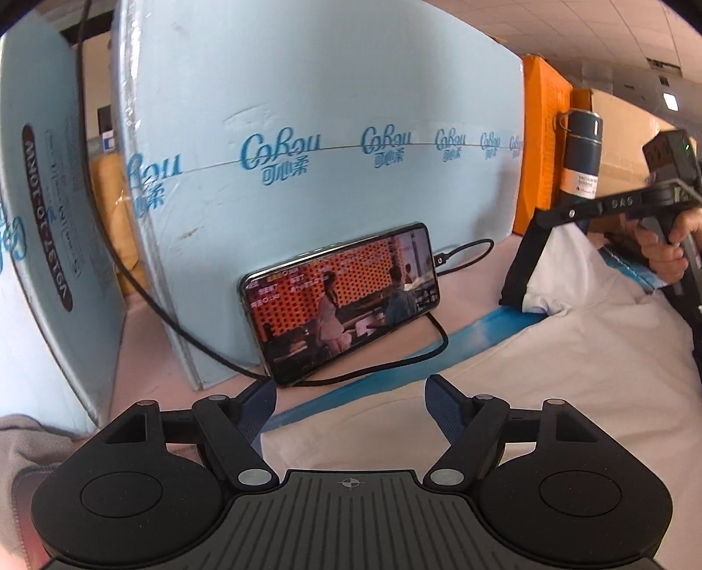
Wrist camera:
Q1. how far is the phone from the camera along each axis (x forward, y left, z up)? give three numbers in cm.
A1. 20.6, 2.1, -0.2

